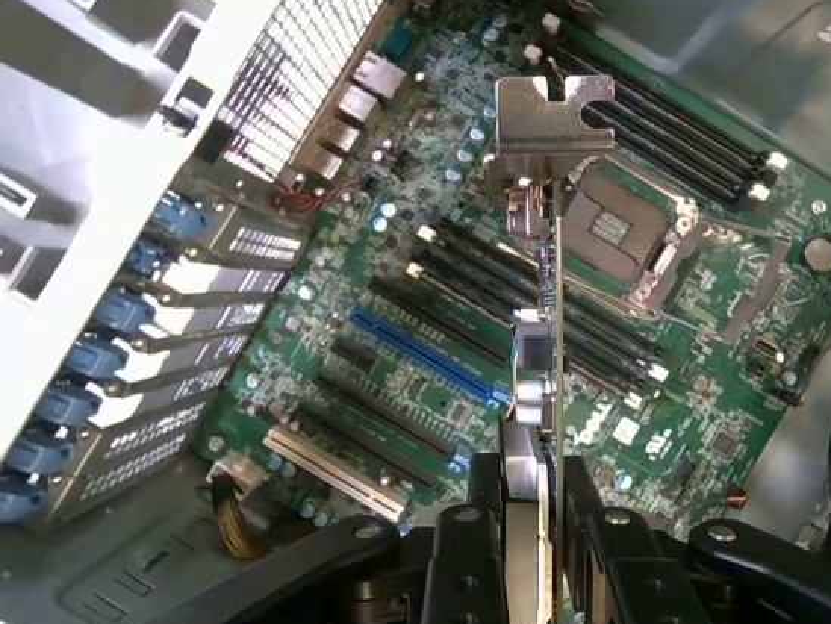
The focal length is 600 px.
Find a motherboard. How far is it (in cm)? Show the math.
Position in the image: (715, 249)
Edge pixels: (321, 208), (768, 438)
Size in pixels = sqrt((768 - 321)^2 + (438 - 208)^2) = 503 px
True size: about 28.7 cm
Depth = focal length * true size / size in pixels = 600 * 28.7 / 503 = 34.2 cm
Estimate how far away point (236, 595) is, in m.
0.081
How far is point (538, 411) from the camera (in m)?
0.143
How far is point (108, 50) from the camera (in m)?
0.356
